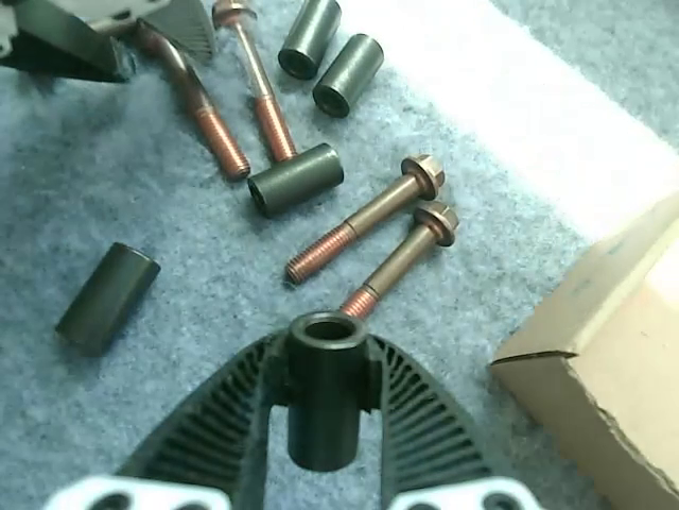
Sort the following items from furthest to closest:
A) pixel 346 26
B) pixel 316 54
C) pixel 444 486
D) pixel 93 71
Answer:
pixel 346 26
pixel 316 54
pixel 93 71
pixel 444 486

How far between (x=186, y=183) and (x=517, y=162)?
0.144 m

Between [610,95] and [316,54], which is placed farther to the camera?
[610,95]

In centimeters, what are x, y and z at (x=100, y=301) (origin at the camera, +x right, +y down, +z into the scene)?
(-8.1, 1.5, 15.5)

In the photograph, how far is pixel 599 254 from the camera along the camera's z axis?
0.192m

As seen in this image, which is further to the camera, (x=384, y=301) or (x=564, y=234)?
(x=564, y=234)

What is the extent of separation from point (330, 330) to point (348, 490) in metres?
0.072

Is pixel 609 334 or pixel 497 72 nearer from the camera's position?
pixel 609 334

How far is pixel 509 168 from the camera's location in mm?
217

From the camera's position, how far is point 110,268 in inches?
6.23

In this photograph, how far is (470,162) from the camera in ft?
0.700

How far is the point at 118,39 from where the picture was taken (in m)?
0.195

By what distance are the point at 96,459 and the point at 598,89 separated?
0.268 m

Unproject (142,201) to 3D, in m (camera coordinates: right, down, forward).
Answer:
(-0.078, -0.020, 0.180)

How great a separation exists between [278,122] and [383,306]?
0.279ft

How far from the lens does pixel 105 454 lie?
0.507ft

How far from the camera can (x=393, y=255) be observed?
0.185m

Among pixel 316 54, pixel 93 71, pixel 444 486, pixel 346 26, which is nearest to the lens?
pixel 444 486

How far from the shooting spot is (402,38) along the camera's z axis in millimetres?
226

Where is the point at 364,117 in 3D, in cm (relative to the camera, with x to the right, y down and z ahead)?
(0.6, -6.0, 21.0)

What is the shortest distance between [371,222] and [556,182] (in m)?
0.094

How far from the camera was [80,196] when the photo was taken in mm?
177

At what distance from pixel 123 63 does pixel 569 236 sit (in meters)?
0.196
